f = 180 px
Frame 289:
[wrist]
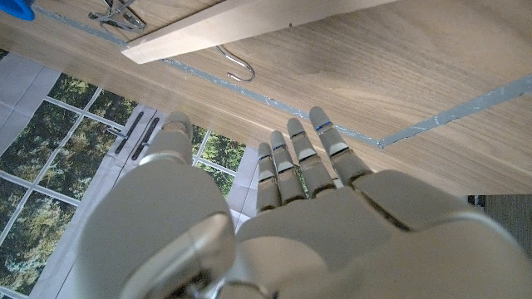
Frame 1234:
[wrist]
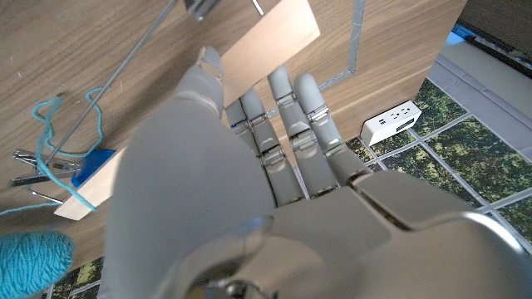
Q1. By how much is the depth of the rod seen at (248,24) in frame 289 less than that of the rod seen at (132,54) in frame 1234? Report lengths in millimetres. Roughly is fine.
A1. 76

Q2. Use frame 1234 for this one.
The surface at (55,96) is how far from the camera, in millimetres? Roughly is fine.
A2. 246

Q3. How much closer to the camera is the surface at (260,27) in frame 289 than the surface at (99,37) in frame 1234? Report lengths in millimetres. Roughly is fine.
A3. 62

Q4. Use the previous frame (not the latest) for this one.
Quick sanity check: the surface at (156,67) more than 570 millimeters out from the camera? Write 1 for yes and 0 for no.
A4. 0

